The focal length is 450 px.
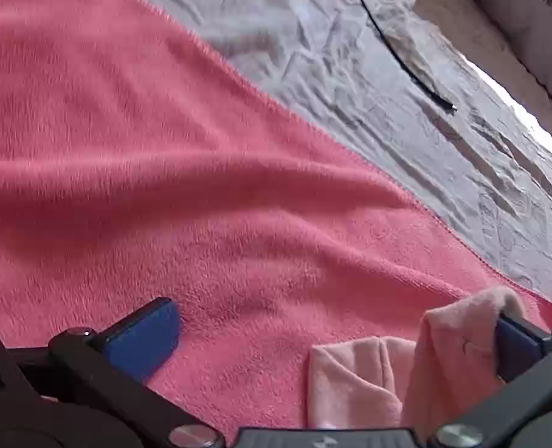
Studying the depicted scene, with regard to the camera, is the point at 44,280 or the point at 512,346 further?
the point at 44,280

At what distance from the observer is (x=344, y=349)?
0.171m

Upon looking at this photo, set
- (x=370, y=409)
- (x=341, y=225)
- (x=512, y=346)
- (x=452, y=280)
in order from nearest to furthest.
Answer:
(x=512, y=346), (x=370, y=409), (x=341, y=225), (x=452, y=280)

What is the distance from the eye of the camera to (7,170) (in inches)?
4.91

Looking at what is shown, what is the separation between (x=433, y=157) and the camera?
32.6 centimetres

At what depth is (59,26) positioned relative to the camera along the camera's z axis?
0.156 meters

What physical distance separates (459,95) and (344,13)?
15.1cm

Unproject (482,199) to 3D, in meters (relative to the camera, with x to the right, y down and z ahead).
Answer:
(0.167, -0.019, 0.343)

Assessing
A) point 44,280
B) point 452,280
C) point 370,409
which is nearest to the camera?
point 44,280

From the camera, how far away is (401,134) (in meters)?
0.313

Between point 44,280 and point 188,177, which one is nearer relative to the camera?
point 44,280

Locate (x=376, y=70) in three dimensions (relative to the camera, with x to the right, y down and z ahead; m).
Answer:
(0.076, -0.119, 0.333)

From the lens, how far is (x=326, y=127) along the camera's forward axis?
0.260m

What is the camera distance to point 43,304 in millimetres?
122

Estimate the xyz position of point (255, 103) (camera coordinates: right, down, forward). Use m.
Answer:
(-0.010, -0.057, 0.212)

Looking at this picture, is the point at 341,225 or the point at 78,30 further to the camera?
the point at 341,225

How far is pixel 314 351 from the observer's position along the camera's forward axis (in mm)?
168

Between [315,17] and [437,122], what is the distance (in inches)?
5.28

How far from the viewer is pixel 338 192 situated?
21.9 cm

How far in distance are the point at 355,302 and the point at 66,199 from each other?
0.129m

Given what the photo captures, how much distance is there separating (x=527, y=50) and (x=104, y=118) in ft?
2.478

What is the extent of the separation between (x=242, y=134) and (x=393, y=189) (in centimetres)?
9.6

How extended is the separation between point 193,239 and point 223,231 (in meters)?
0.015
